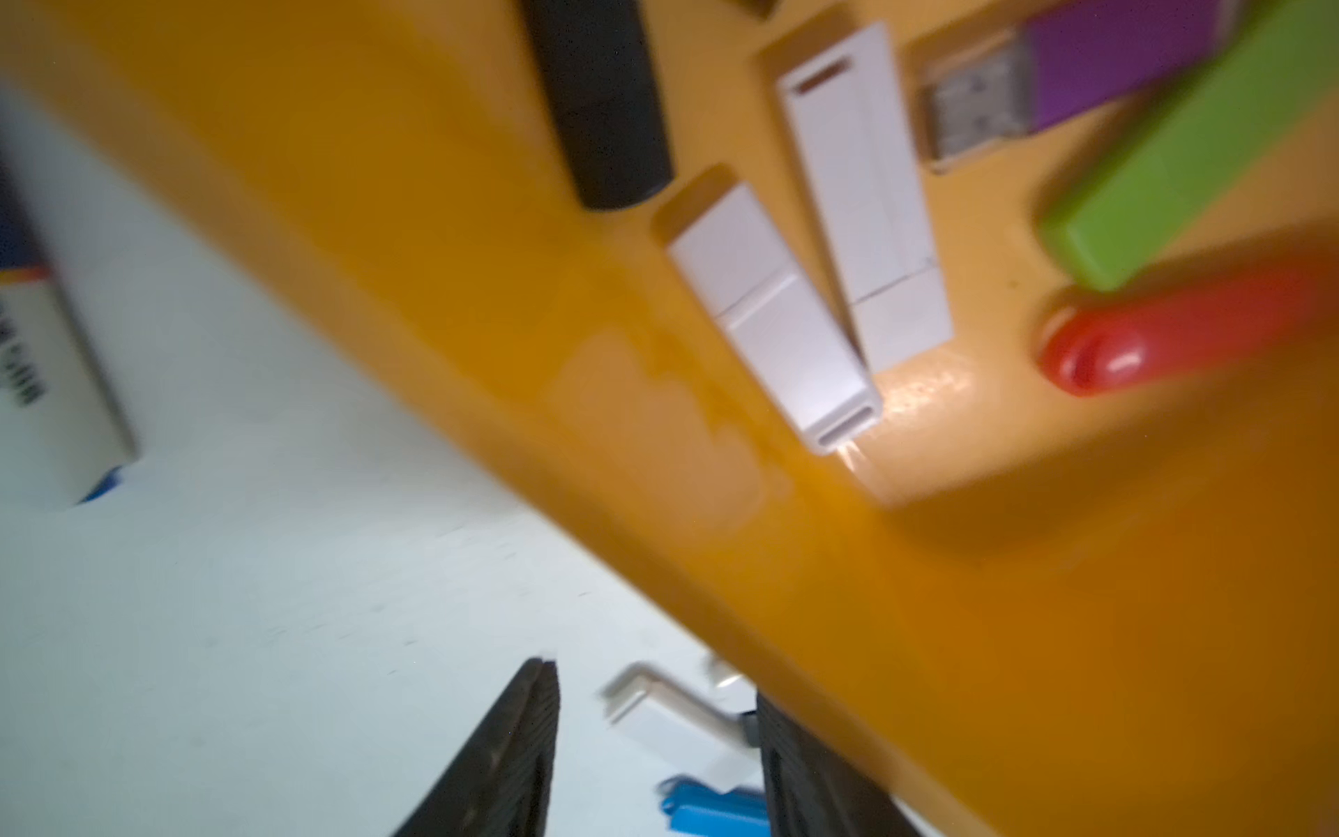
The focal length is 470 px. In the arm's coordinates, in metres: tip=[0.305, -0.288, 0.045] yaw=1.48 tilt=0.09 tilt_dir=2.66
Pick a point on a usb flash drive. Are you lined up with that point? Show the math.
Usb flash drive: pixel (1090, 50)
Going straight down, the gripper lands at: (660, 559)
Error right in the image ≈ 0.068 m
Error up in the image ≈ 0.105 m
Image right, in the arm's axes = (cos(yaw), sin(yaw)) = (cos(1.48), sin(1.48)) = (0.091, 0.996)
Image up, in the arm's axes = (-sin(yaw), cos(yaw)) = (-0.996, 0.091)
Move = error right × image right + error up × image up = 0.068 × (0.091, 0.996) + 0.105 × (-0.996, 0.091) = (-0.098, 0.077) m
New position = tip + move = (0.305, -0.288) + (-0.098, 0.077) = (0.207, -0.211) m
Distance to move = √((-0.098)² + 0.077²) = 0.125 m
Lined up (within 0.02 m)? 0.125 ≥ 0.02, so no
